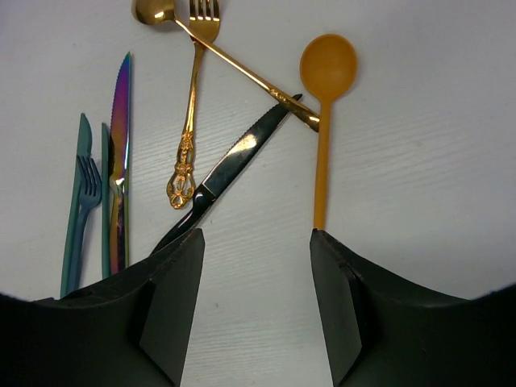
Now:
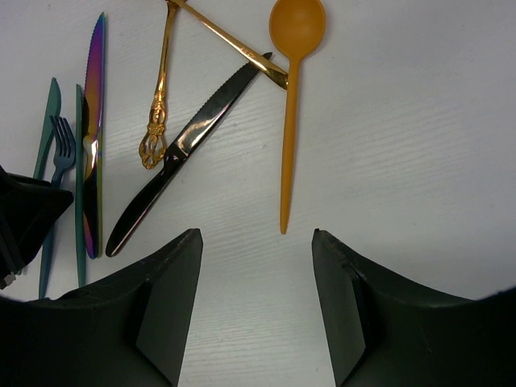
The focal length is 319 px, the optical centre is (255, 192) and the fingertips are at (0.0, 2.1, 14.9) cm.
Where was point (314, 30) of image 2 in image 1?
[346, 73]
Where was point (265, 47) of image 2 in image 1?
[295, 89]
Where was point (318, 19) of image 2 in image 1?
[349, 63]
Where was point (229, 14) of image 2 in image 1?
[258, 55]
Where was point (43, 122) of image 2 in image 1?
[75, 162]
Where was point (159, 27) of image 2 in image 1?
[187, 67]
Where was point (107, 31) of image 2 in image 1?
[133, 70]
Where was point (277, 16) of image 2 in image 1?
[308, 60]
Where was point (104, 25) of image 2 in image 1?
[130, 64]
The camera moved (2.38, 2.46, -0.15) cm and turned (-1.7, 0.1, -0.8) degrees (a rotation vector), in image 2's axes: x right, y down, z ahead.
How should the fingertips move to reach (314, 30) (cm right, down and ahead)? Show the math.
In image 1: (346, 73)
Lens distortion: small
Corrected for the turn = (346, 73) rotated by (1.7, -0.1, 0.8) degrees = (348, 63)
Parallax in x = 348 - 314 = 34 px
Pixels from centre = 348 - 255 = 93 px
Depth = (focal length * move right - pixels from centre * move ahead) / parallax = (319 * 2.38 - 93 * (-0.15)) / 34 = (759.22 - (-13.95)) / 34 = 773.17 / 34 = 22.7 cm
Right of the camera = (x - centre x) * depth / focal length = (314 - 255) * 22.7 / 319 = 4.2 cm
Down from the camera = (y - centre y) * depth / focal length = (30 - 192) * 22.7 / 319 = -11.5 cm
Offset = (right, down, depth) - fingertips = (4.2, -11.5, 22.7) - (0.0, 2.1, 14.9) = (4.2, -13.6, 7.8) cm
Would closing now pinch that exact spot? no
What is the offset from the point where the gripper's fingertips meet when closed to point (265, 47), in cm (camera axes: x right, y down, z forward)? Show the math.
In image 1: (295, 89)
Lens distortion: small
Corrected for the turn = (295, 89) rotated by (1.7, -0.1, 0.8) degrees = (296, 79)
Parallax in y = 79 - 47 = 32 px
Pixels from centre = 79 - 192 = -113 px
Depth = (focal length * move down - pixels from centre * move ahead) / parallax = (319 * 2.46 - (-113) * (-0.15)) / 32 = (784.74 - 16.95) / 32 = 767.79 / 32 = 24.0 cm
Right of the camera = (x - centre x) * depth / focal length = (265 - 255) * 24.0 / 319 = 0.8 cm
Down from the camera = (y - centre y) * depth / focal length = (47 - 192) * 24.0 / 319 = -10.9 cm
Offset = (right, down, depth) - fingertips = (0.8, -10.9, 24.0) - (0.0, 2.1, 14.9) = (0.8, -13.0, 9.1) cm
Would closing now pinch that exact spot? no
